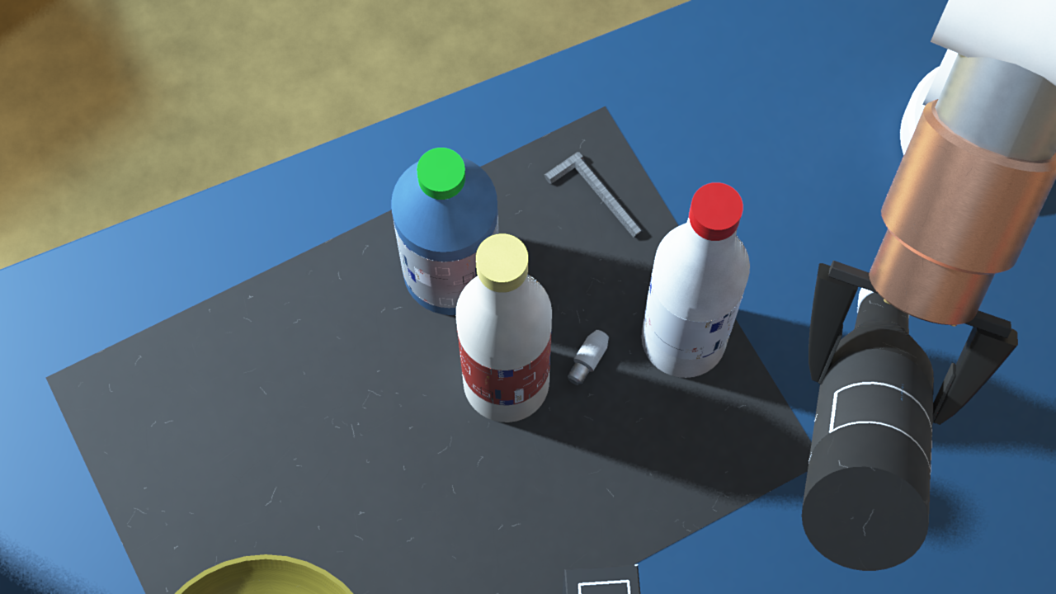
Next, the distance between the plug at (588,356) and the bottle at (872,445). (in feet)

Just about 1.3 ft.

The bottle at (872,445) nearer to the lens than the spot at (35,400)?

yes

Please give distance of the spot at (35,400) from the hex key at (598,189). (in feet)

I'd say 1.4 ft.

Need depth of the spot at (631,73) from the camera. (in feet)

I'd say 4.3 ft.

